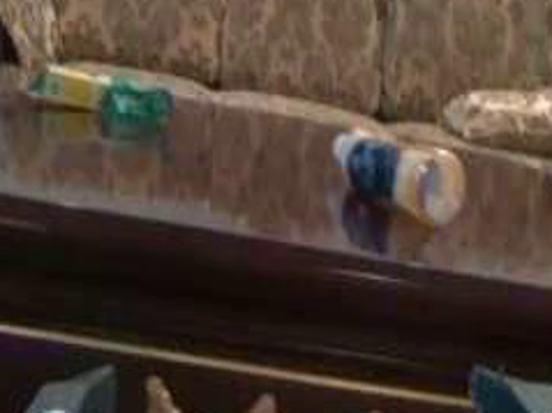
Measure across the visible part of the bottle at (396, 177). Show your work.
Physical size ≈ 6.7 cm
Opposite edges: (386, 201), (410, 146)
Size in pixels = sqrt((410 - 386)^2 + (201 - 146)^2) = 60 px
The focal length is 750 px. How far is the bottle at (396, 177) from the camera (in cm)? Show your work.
Distance = focal length * physical size / size in pixels = 750 * 6.7 / 60 = 83.8 cm
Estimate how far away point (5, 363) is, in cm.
73.7
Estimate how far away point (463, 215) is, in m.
0.925
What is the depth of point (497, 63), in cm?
249.7
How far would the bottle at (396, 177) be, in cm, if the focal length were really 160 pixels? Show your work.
Distance = focal length * physical size / size in pixels = 160 * 6.7 / 60 = 17.9 cm
